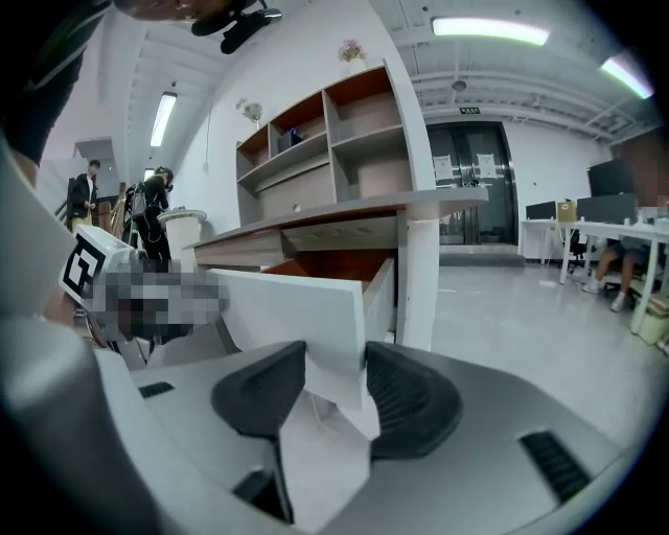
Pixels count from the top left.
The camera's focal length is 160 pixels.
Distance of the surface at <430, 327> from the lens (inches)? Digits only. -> 16.1
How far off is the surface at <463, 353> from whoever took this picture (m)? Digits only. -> 0.483
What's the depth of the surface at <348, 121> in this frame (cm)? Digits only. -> 34.1
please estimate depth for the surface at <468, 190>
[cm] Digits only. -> 7.4
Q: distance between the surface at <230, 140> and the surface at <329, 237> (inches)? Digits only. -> 39.1
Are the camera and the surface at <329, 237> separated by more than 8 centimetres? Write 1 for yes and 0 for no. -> 1
